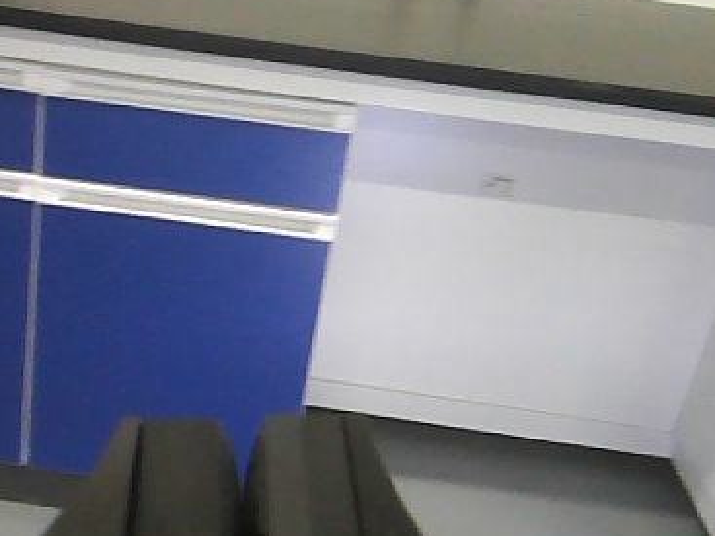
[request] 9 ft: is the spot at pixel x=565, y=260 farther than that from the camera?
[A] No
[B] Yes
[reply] A
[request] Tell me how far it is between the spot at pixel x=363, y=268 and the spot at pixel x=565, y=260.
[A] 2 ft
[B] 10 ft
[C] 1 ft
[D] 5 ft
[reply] C
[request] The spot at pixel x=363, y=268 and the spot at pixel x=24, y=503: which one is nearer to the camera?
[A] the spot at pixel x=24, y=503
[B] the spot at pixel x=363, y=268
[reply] A
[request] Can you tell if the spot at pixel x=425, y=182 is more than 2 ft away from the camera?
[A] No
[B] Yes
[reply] B
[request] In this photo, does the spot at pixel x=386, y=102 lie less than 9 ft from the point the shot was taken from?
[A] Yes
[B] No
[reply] A
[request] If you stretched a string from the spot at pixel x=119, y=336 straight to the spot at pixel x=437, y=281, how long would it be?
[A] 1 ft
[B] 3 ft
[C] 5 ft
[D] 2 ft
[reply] D
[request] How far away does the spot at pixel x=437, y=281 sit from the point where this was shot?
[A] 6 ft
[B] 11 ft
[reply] A
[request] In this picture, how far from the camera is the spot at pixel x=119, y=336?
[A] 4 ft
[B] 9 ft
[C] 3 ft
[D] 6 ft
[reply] A
